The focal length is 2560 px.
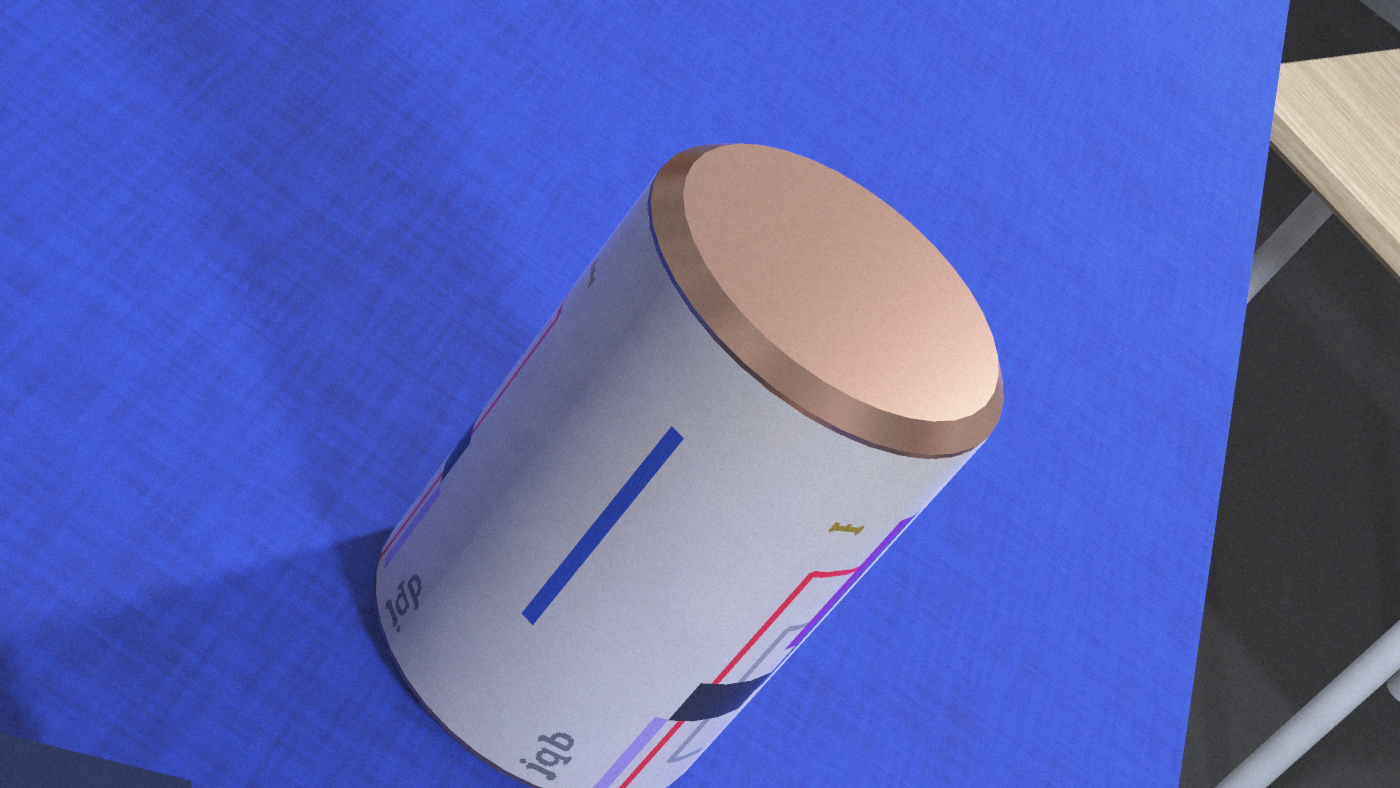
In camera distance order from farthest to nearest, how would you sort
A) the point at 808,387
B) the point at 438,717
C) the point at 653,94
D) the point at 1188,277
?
the point at 1188,277 → the point at 653,94 → the point at 438,717 → the point at 808,387

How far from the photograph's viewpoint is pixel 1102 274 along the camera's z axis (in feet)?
2.504

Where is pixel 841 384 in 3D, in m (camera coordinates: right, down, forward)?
(0.023, -0.002, 0.420)

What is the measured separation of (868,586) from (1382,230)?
57.61 inches

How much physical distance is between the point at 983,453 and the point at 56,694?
28.9 cm

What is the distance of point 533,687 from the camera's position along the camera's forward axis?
18.08 inches

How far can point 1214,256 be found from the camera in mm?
817

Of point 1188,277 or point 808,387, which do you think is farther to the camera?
point 1188,277

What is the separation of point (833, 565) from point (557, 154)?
0.222 m

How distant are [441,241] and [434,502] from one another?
124 mm

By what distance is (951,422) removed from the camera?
1.417ft

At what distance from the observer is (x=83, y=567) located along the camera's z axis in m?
0.455

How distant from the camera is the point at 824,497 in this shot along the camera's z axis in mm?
428

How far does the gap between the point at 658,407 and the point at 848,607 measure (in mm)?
160

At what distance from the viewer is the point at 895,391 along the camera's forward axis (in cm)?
42.8

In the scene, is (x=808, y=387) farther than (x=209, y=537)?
No

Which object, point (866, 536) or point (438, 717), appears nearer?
point (866, 536)

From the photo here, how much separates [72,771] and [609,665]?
0.109 m

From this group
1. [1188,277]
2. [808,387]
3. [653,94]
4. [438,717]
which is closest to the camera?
[808,387]

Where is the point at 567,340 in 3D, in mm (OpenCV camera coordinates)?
(-23, -9, 445)

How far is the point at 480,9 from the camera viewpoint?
0.668 meters

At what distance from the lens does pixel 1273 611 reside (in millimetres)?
2410

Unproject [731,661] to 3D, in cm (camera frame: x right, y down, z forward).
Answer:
(0.6, 4.8, 45.7)
